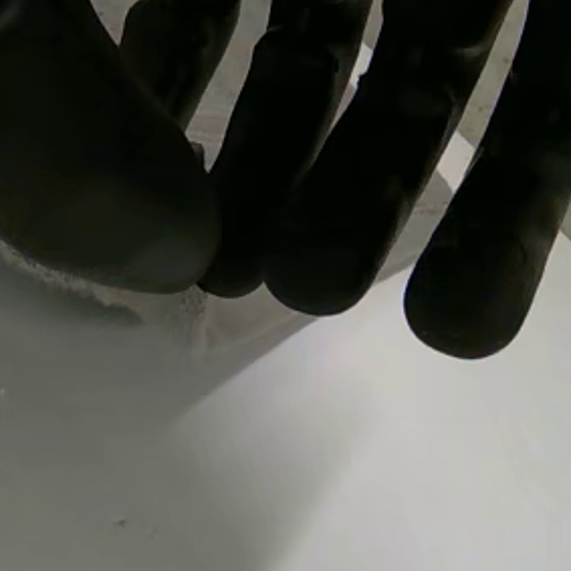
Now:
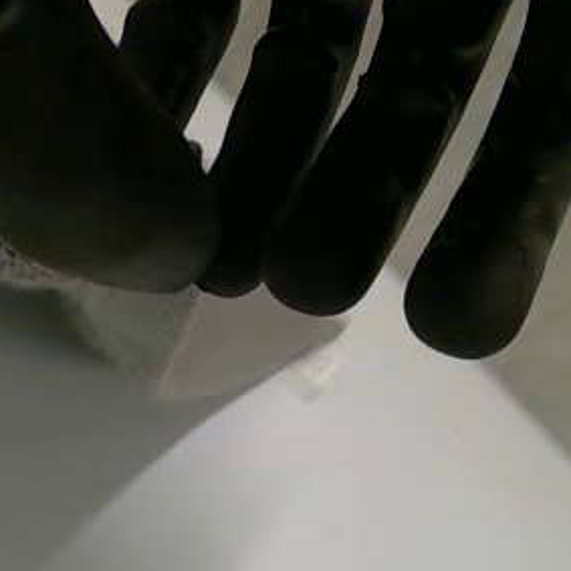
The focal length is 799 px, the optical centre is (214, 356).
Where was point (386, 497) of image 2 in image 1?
[555, 406]
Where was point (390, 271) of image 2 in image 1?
hidden
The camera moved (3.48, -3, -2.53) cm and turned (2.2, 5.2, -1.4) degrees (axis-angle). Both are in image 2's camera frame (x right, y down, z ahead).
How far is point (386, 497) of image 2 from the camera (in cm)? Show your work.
In image 1: (555, 406)
Lens distortion: small
With the camera's turn undone = (555, 406) rotated by (-2.2, -5.2, 1.4) degrees = (472, 442)
Shift in x = 472 − 386 = 86 px
Pixels from centre = 472 − 214 = 258 px
Depth = (focal length × move right − pixels from centre × move ahead) / shift = (799 × 3.48 − 258 × (-2.53)) / 86 = (2780.52 − (-652.74)) / 86 = 3433.26 / 86 = 39.9 cm
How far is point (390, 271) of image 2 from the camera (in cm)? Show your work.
In image 1: hidden, so can't triangulate
Depth ≈ 67.1 cm
